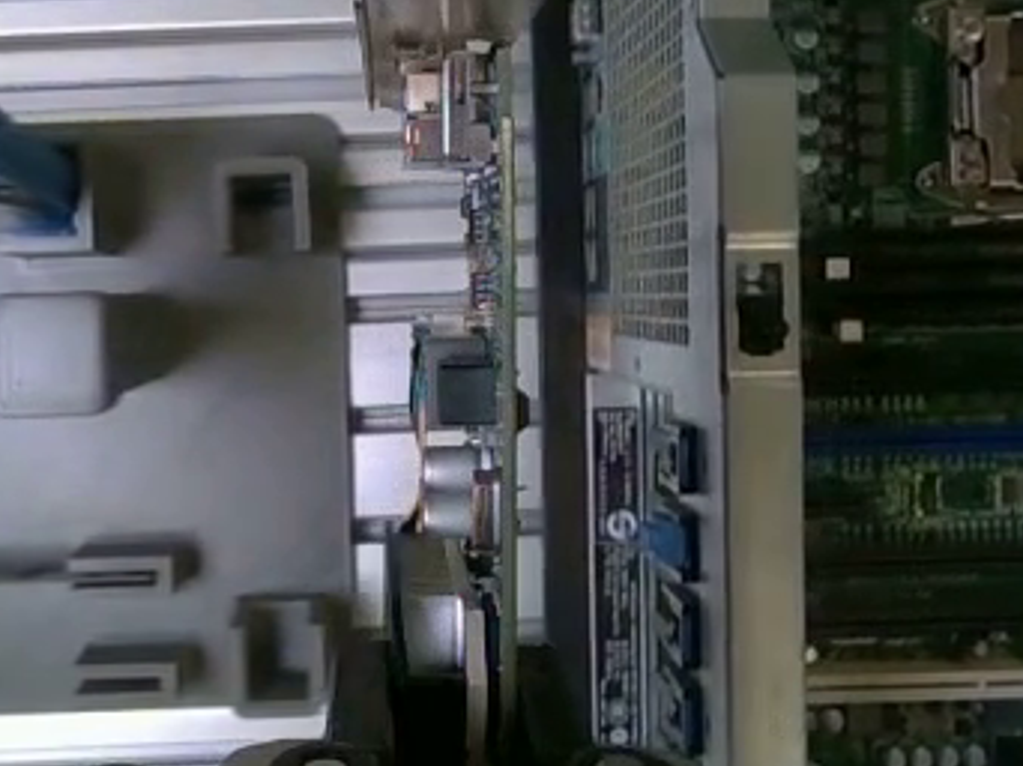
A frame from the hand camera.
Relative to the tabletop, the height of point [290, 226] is 1 in.
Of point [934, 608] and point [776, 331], point [776, 331] is higher.
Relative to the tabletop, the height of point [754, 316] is 7 in.
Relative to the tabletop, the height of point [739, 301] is 7 in.
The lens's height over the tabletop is 17 in.
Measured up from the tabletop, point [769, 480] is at 7 in.
